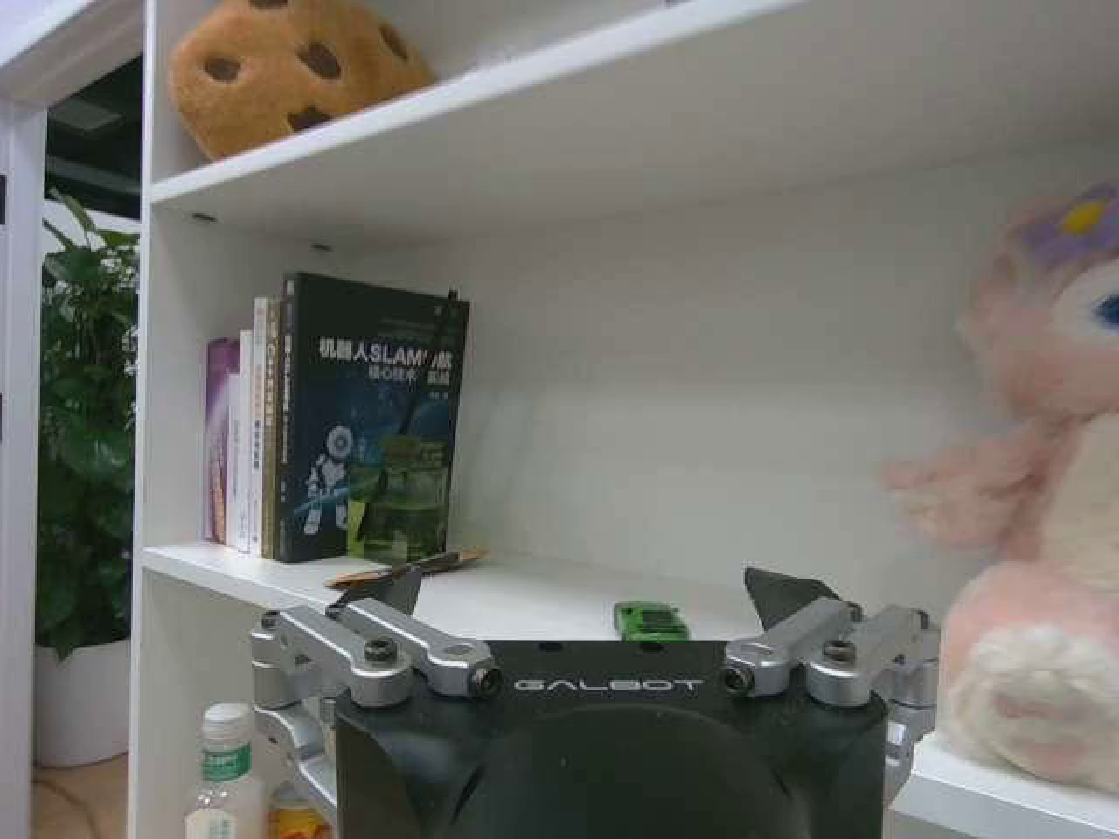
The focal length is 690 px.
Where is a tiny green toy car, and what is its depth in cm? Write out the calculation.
Pixel: (649, 619)
Endpoints: (614, 622), (684, 622)
Size in pixels = 684 - 614 = 70 px
True size ≈ 4.1 cm
Depth = focal length · true size / size in pixels = 690 · 4.1 / 70 = 40.4 cm
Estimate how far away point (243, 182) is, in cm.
57.4
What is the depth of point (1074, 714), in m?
0.246
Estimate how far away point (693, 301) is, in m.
0.576
